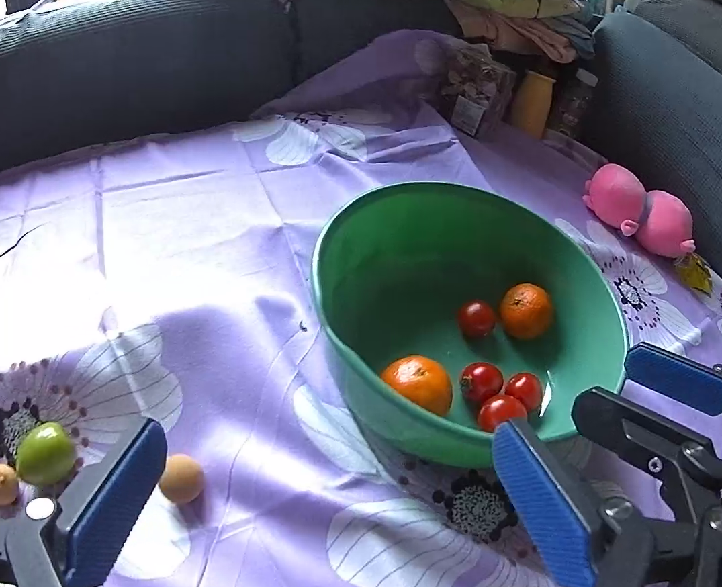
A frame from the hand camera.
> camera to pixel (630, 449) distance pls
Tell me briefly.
Maybe 10.2 centimetres.
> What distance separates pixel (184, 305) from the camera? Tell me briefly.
Maybe 24.7 centimetres.
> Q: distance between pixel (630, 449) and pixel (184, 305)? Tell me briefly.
Close to 24.9 centimetres.
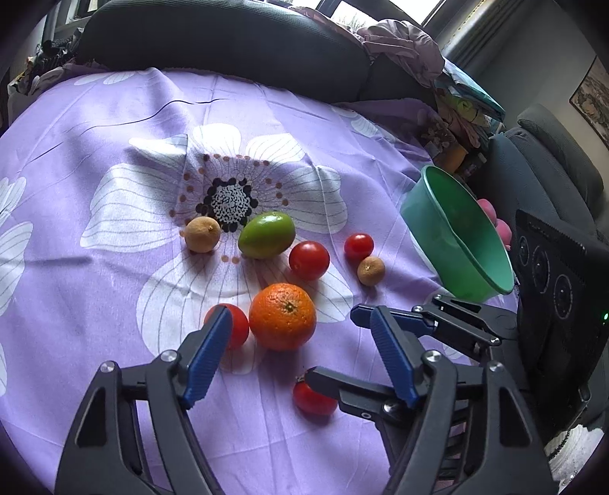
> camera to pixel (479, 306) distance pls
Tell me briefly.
Maybe 14.0 centimetres.
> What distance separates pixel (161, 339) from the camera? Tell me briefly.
Maybe 10.4 centimetres.
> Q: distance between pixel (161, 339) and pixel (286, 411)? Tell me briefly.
Close to 8.4 centimetres.
